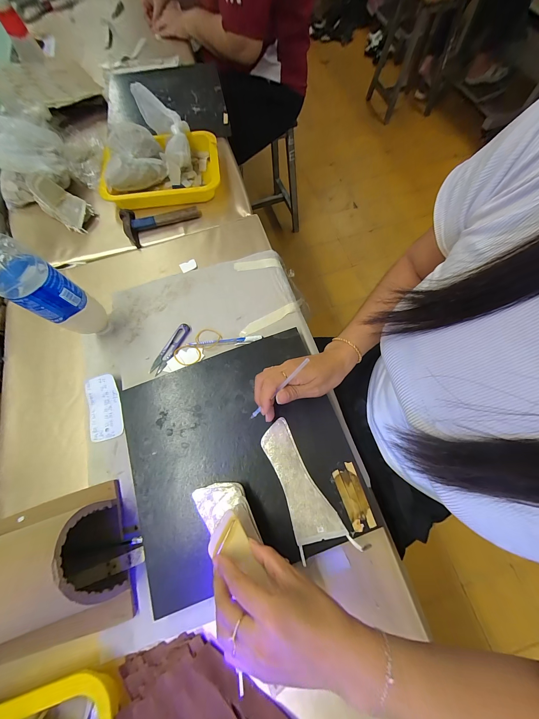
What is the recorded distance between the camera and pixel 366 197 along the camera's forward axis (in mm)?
1507

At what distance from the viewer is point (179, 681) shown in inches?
11.58

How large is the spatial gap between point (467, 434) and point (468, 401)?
2.6 centimetres

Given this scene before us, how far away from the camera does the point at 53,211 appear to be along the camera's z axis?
521mm

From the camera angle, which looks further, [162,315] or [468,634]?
[468,634]

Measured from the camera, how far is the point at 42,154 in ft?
1.69

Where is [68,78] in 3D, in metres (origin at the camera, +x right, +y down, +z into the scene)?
(-0.559, -0.782, 0.719)

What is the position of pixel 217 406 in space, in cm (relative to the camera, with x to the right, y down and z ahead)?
(-8.0, 7.1, 39.7)

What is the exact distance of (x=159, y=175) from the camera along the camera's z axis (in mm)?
570

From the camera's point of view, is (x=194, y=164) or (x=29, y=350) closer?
(x=29, y=350)

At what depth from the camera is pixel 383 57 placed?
1.87 meters

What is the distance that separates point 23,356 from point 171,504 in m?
0.37

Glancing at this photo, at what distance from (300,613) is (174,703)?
228 millimetres

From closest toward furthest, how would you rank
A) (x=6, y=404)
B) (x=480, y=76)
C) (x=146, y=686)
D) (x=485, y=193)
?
(x=485, y=193) → (x=146, y=686) → (x=6, y=404) → (x=480, y=76)

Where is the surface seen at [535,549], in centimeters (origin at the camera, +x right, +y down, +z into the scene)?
(19.0, 13.6, 18.5)

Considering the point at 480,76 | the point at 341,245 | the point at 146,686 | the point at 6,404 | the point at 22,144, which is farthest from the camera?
the point at 480,76

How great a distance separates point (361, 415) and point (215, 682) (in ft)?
1.22

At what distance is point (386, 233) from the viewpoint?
4.724 ft

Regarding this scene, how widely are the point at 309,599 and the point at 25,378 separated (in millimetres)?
531

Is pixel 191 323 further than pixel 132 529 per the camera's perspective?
Yes

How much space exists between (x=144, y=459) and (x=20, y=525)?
0.18 metres

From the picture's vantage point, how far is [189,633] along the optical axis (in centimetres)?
32.3

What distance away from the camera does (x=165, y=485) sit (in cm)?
36.1
